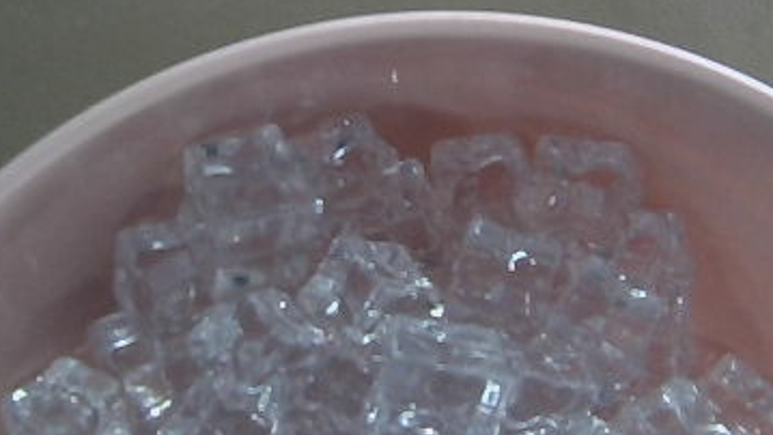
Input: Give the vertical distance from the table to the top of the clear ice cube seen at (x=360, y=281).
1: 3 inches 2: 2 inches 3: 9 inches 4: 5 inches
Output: 2
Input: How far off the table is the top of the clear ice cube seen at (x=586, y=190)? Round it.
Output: 2 inches
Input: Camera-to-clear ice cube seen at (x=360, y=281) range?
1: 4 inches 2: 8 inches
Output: 2
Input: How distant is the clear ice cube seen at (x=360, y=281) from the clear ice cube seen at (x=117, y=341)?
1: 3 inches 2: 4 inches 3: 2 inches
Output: 3
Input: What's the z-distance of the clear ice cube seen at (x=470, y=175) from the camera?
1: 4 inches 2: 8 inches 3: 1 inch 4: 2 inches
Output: 2
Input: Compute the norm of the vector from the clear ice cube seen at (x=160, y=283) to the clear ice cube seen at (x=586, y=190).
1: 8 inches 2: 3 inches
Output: 2
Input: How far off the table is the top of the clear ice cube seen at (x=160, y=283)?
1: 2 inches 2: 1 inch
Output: 1
